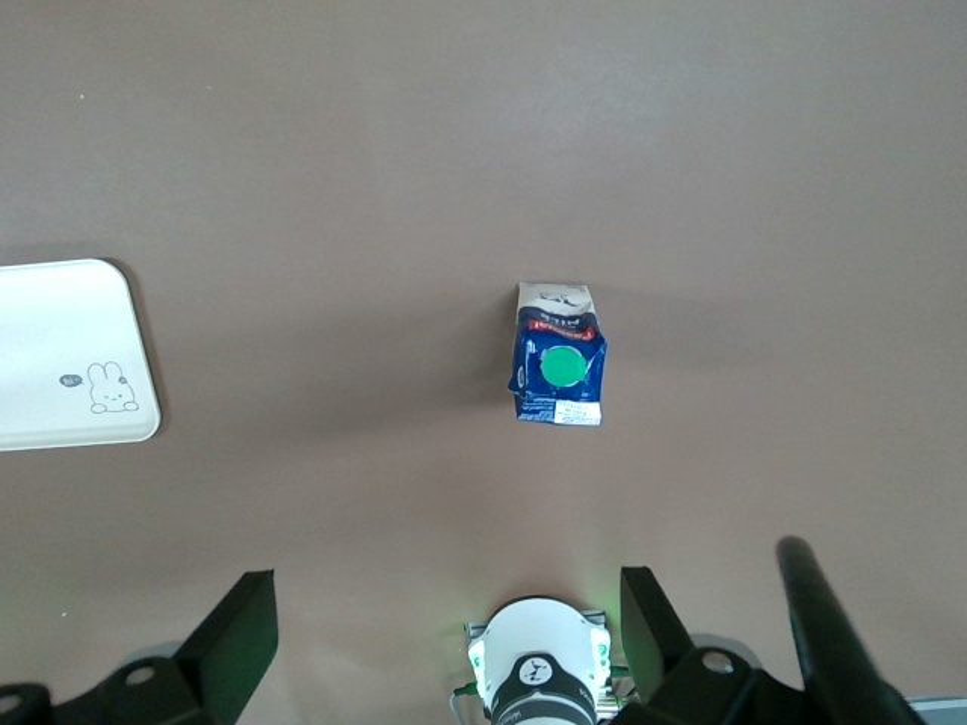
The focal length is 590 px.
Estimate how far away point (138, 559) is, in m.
0.776
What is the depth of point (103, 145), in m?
0.617
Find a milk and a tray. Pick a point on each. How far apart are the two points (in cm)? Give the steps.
Milk: at (561, 373), depth ≈ 46.5 cm
Tray: at (67, 354), depth ≈ 67.8 cm
Gap across the image ≈ 55.1 cm
Depth gap = 67.8 - 46.5 = 21.3 cm
Distance = √(gap across the image² + depth gap²) = √(55.1² + 21.3²) = 59.1 cm
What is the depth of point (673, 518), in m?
0.730
